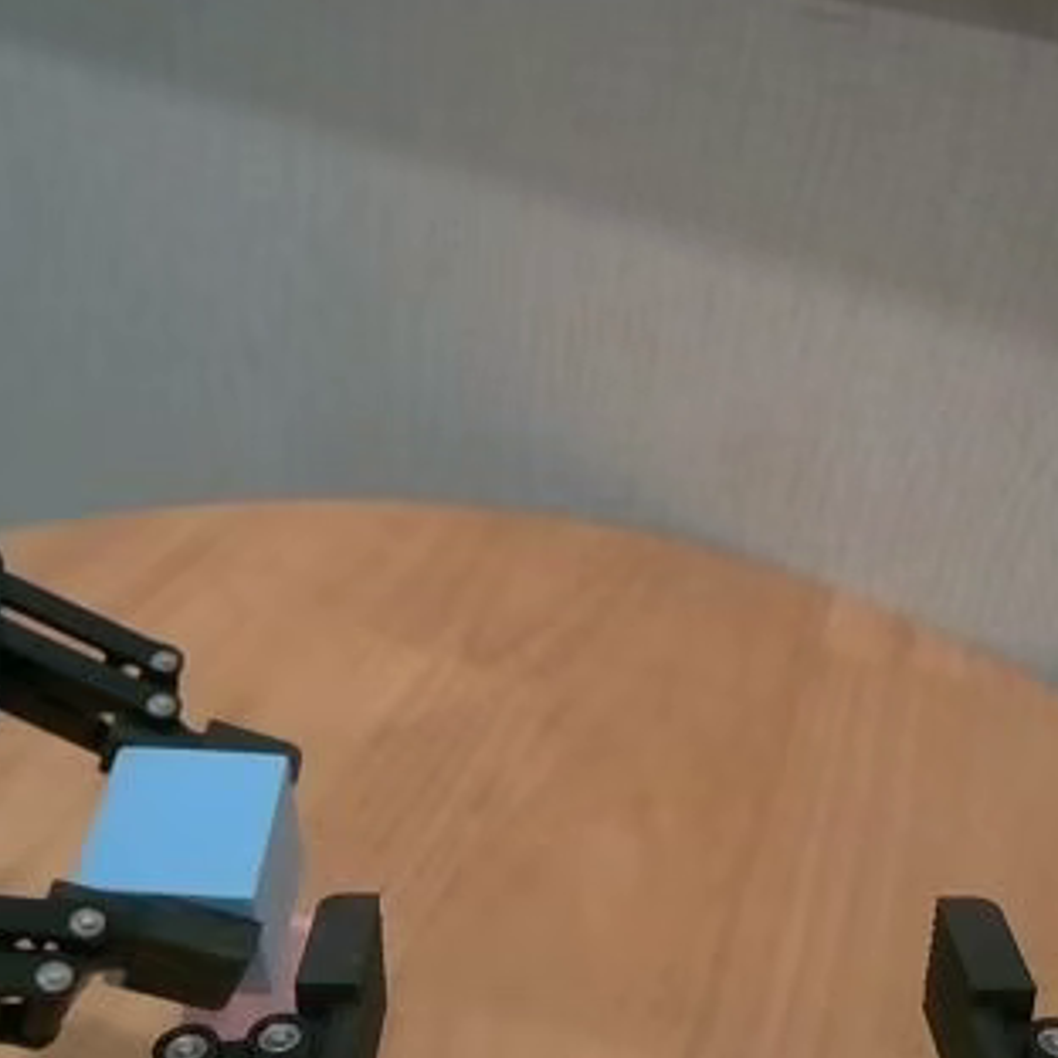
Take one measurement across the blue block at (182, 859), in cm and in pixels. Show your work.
Physical size ≈ 3.6 cm
Endpoints: (87, 845), (298, 878)
Size in the image = √((298 - 87)² + (878 - 845)²) = 214 px
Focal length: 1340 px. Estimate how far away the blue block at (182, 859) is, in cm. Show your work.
Distance = focal length · physical size / size in the image = 1340 · 3.6 / 214 = 22.5 cm
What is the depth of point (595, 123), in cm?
49.8
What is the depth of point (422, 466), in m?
0.619
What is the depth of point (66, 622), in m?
0.240
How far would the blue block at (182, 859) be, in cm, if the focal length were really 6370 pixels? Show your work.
Distance = focal length · physical size / size in the image = 6370 · 3.6 / 214 = 107.2 cm
